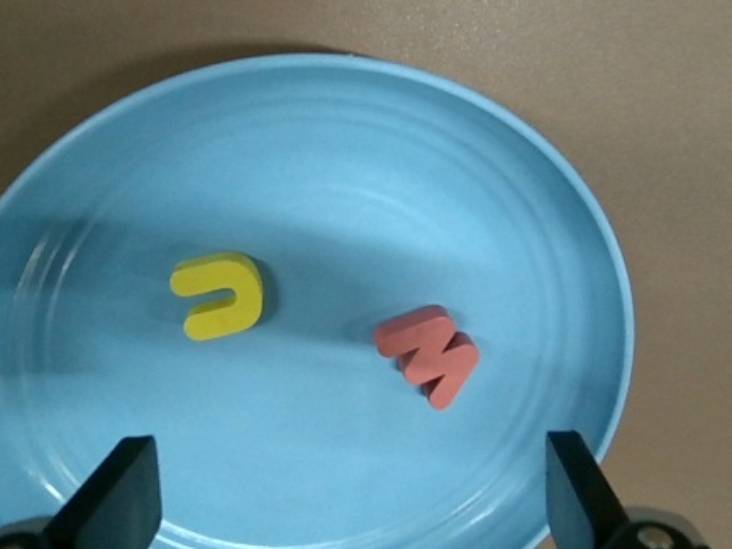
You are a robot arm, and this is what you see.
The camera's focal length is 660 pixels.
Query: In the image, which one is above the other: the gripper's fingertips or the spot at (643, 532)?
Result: The gripper's fingertips
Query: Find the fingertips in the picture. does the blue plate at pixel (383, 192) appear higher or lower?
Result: Higher
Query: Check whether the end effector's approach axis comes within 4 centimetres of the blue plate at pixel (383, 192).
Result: No
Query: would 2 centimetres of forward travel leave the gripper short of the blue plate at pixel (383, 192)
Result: Yes
